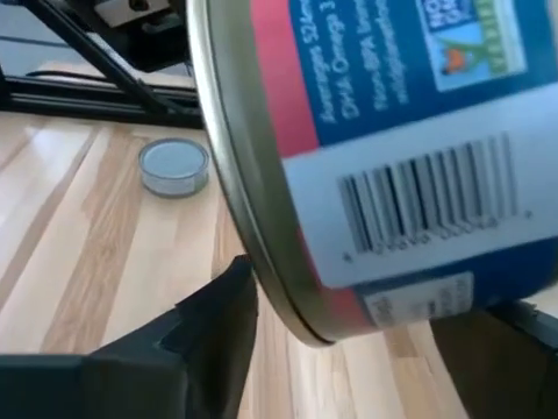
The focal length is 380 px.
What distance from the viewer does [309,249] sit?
0.061 m

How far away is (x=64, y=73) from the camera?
0.653 metres

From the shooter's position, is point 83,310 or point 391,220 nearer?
point 391,220

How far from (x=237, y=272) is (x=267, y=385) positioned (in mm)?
267

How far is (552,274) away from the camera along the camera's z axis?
62 mm

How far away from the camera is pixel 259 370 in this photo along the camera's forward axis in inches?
13.20

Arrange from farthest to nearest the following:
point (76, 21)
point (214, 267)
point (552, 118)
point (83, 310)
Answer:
point (76, 21)
point (214, 267)
point (83, 310)
point (552, 118)

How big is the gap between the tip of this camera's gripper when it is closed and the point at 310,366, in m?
0.266

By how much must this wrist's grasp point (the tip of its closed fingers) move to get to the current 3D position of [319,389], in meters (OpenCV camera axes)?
(0.016, 0.139, 0.220)

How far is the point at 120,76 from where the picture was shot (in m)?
0.549

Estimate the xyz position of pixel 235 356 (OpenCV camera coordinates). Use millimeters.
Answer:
(-9, 31, 81)

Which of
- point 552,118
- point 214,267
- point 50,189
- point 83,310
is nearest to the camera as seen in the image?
point 552,118

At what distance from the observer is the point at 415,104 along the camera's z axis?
0.176ft

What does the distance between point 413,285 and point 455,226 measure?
1.4cm

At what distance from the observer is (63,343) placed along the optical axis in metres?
0.335

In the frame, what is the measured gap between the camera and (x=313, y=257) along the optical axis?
2.42 inches

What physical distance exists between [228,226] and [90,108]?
1.004ft

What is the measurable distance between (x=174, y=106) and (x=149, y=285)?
32.2 cm

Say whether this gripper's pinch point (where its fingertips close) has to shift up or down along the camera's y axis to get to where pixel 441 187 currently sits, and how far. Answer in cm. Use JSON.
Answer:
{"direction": "up", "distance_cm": 2.3}

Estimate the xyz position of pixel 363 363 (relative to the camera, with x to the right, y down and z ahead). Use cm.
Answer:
(8.0, 14.6, 35.0)

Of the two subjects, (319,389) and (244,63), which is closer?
(244,63)

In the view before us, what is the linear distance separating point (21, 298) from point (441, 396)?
1.305ft

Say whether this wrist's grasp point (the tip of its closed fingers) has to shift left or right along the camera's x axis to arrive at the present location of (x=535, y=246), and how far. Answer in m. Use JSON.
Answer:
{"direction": "right", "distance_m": 0.023}

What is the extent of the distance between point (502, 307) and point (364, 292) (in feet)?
0.099

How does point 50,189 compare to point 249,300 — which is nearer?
point 249,300

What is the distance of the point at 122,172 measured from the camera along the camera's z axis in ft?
1.679

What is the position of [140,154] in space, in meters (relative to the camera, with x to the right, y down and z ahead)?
(-0.175, -0.070, 0.493)
